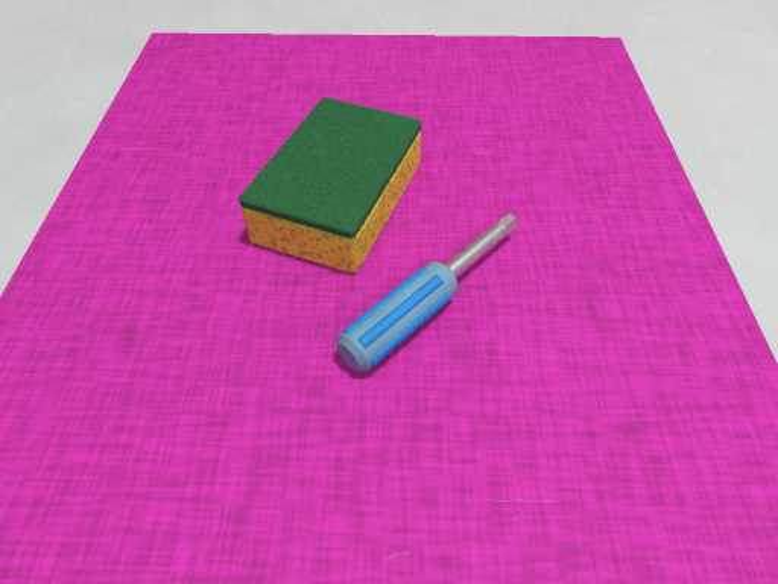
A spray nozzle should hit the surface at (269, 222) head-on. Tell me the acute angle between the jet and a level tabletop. 2°
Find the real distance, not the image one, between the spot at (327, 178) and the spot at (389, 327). 9.3 cm
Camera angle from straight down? 39°
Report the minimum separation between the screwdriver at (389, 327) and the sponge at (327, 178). 2.8 cm
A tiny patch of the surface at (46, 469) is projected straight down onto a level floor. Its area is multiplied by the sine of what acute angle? 90°
